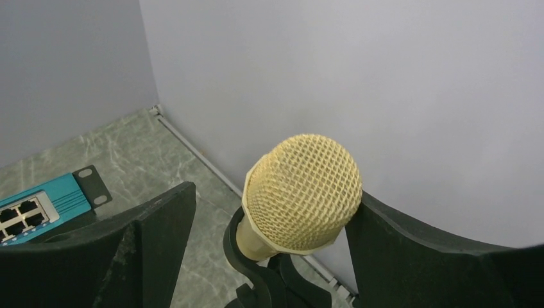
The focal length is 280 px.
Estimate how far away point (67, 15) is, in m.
0.491
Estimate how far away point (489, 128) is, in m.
0.254
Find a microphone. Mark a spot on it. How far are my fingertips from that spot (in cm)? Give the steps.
Where the fingertips would meet: pixel (266, 187), depth: about 14.9 cm
Microphone: pixel (303, 187), depth: about 10.4 cm
Forward = object depth - fingertip depth = 10.4 - 14.9 = -4.5 cm
Right of the fingertips: about 1.5 cm
Down from the fingertips: about -0.6 cm
Straight-line distance = sqrt(forward^2 + right^2 + down^2) = sqrt((-4.5)^2 + 1.5^2 + (-0.6)^2) = 4.8 cm
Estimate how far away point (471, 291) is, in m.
0.053
